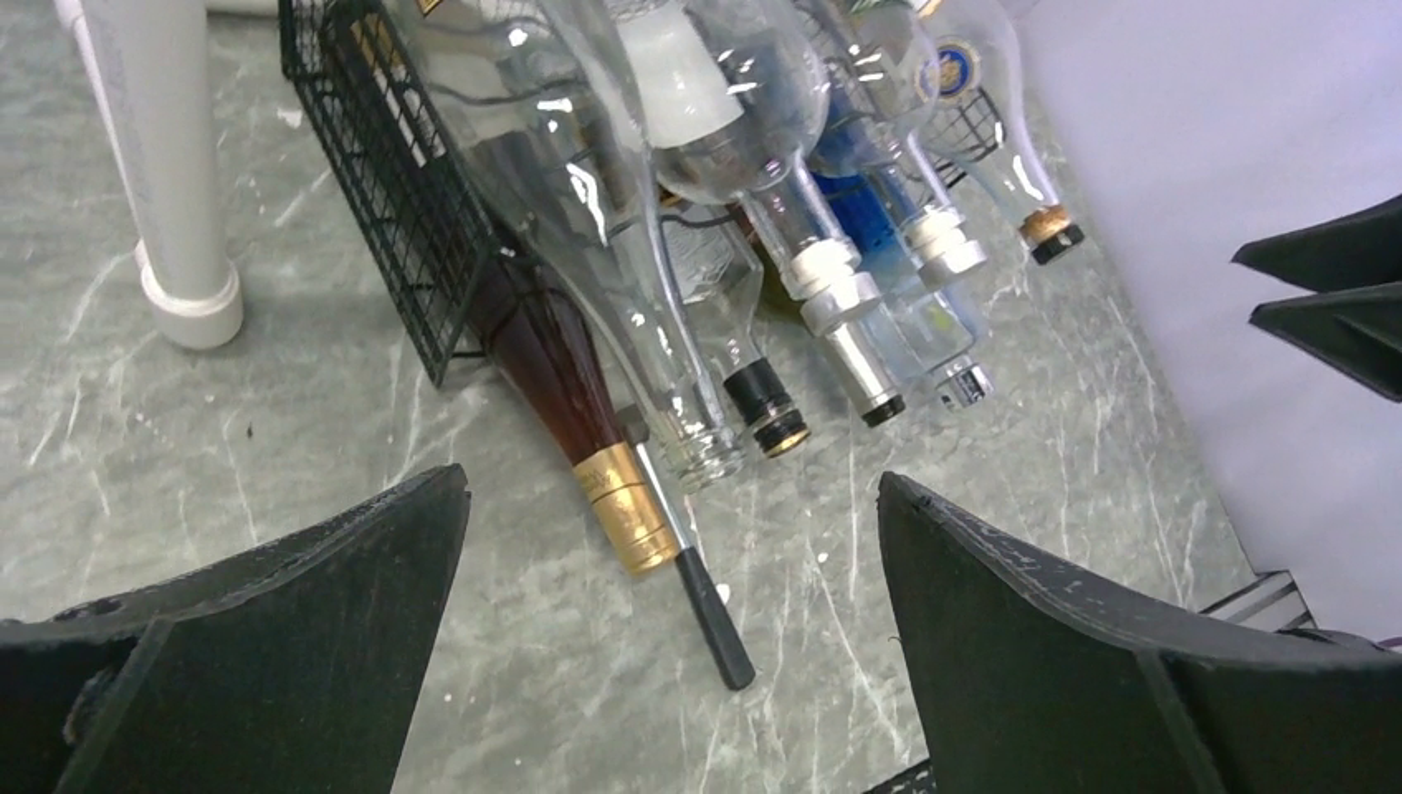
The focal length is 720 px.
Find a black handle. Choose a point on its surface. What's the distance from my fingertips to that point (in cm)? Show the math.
Where the fingertips would meet: pixel (669, 485), depth ≈ 14.9 cm
Black handle: pixel (713, 616), depth ≈ 39.1 cm
Ahead = object depth - fingertip depth = 39.1 - 14.9 = 24.2 cm
Right of the fingertips ≈ 1.4 cm
Down from the fingertips ≈ 10.0 cm
Distance = √(ahead² + right² + down²) = √(24.2² + 1.4² + 10.0²) = 26.2 cm
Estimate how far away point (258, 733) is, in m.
0.079
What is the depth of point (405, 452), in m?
0.354
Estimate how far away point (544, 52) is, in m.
0.254
